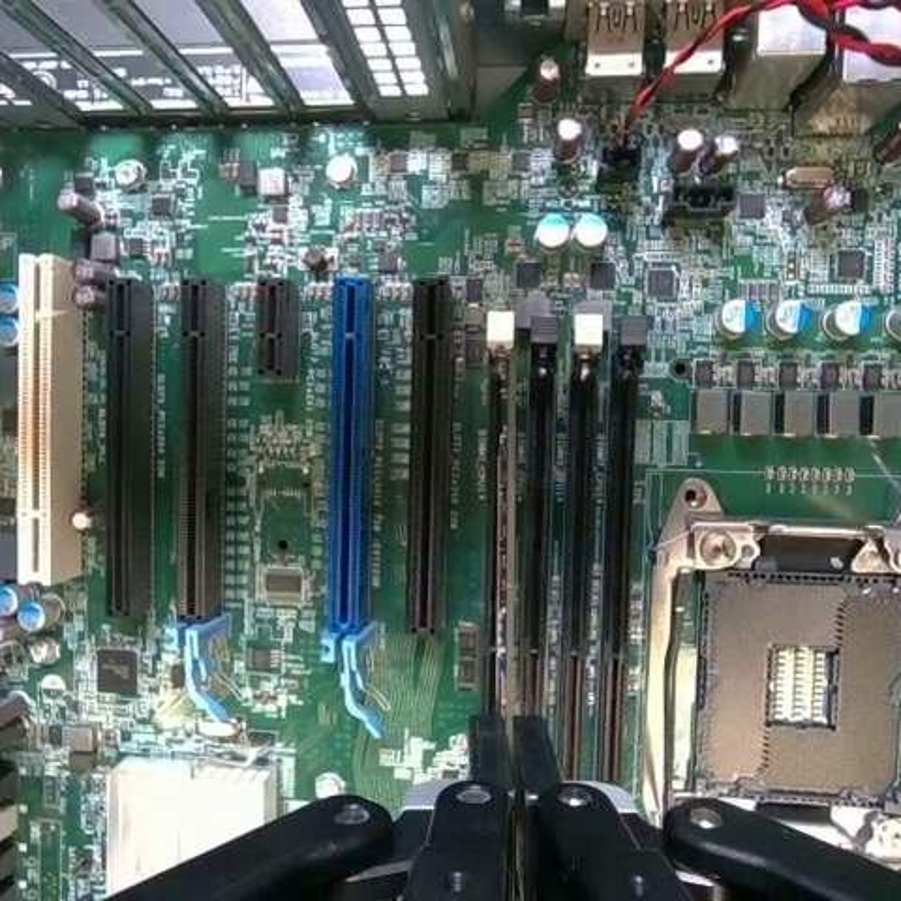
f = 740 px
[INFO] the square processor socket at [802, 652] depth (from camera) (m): 0.185
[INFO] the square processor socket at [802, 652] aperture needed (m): 0.049
